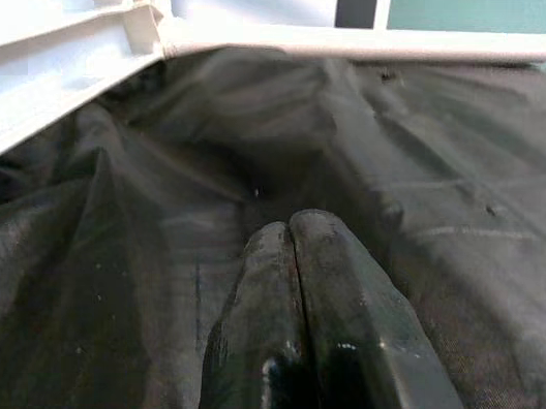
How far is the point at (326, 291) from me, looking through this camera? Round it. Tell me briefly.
The point at (326, 291) appears at a camera distance of 7 centimeters.
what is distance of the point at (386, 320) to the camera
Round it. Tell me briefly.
From the viewpoint of this photo, the point at (386, 320) is 7 centimeters away.
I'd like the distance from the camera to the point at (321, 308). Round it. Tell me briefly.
In camera coordinates, the point at (321, 308) has a depth of 7 centimeters.
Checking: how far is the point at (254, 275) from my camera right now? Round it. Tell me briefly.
The estimated depth of the point at (254, 275) from the camera is 7 centimeters.
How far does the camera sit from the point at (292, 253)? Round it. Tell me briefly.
From the viewpoint of this photo, the point at (292, 253) is 7 centimeters away.
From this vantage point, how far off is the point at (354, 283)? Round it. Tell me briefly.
The camera sees the point at (354, 283) at a depth of 7 centimeters.
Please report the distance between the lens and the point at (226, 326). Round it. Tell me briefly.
From the lens, the point at (226, 326) is about 6 centimeters away.
